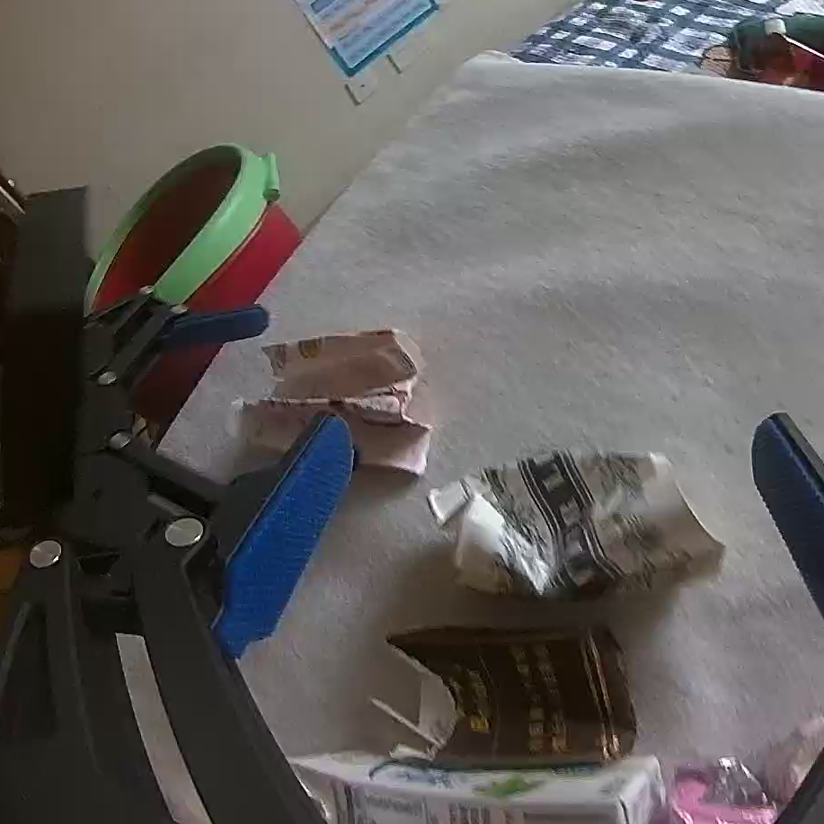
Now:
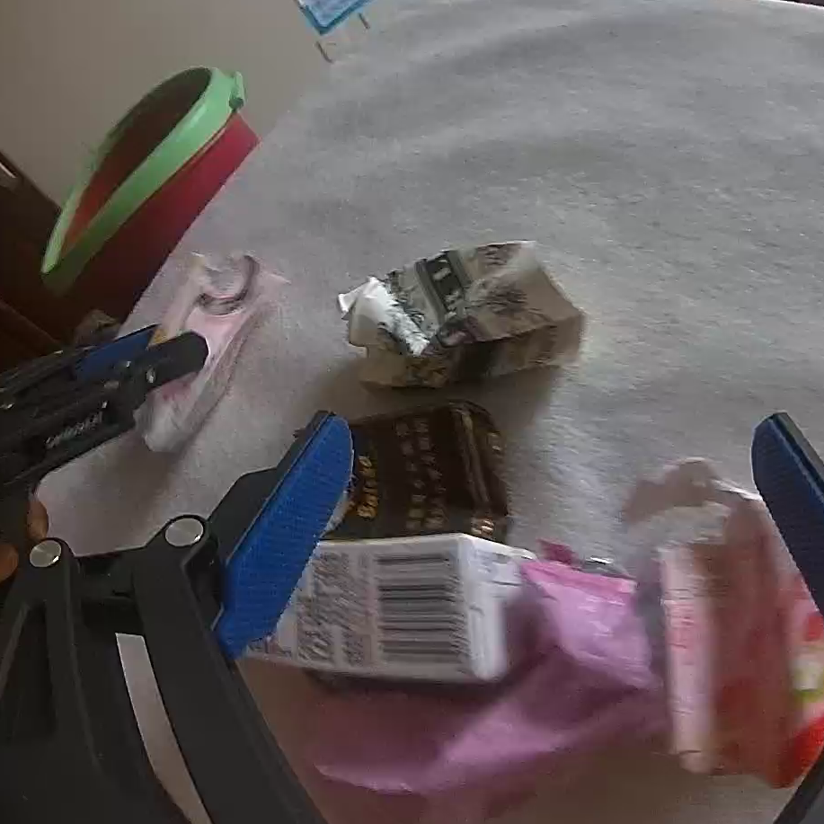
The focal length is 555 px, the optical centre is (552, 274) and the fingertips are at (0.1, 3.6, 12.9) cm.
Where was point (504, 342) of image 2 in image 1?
[635, 574]
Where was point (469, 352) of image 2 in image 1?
[595, 583]
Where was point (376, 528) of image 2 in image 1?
[496, 748]
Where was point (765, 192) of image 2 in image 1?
out of view
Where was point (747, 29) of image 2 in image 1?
out of view
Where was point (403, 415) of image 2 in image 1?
[519, 639]
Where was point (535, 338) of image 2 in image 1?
[668, 567]
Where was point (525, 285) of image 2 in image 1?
[667, 525]
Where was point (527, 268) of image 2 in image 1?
[669, 504]
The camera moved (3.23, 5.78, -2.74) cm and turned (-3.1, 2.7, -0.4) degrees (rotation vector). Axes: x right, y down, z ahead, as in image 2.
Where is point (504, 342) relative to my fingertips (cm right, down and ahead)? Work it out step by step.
In image 1: (635, 574)
Lens distortion: too large to triangulate
Depth ~ 17.8 cm
Right of the camera = (x - centre x) * depth / focal length = (504 - 552) * 17.8 / 555 = -1.5 cm
Down from the camera = (y - centre y) * depth / focal length = (342 - 274) * 17.8 / 555 = 2.2 cm
From the fingertips = (right, down, depth) - fingertips = (-1.5, 2.2, 17.8) - (0.1, 3.6, 12.9) = (-1.6, -1.4, 4.9) cm
Between the fingers? no
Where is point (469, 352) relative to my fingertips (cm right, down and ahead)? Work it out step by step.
In image 1: (595, 583)
Lens distortion: too large to triangulate
Depth ~ 18.1 cm
Right of the camera = (x - centre x) * depth / focal length = (469 - 552) * 18.1 / 555 = -2.7 cm
Down from the camera = (y - centre y) * depth / focal length = (352 - 274) * 18.1 / 555 = 2.5 cm
From the fingertips = (right, down, depth) - fingertips = (-2.7, 2.5, 18.1) - (0.1, 3.6, 12.9) = (-2.8, -1.1, 5.2) cm
Between the fingers? no
